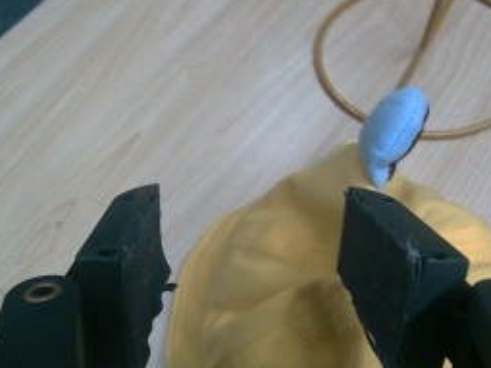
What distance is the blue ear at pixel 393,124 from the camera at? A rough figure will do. 14 cm
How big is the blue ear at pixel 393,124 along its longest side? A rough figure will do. 3 cm
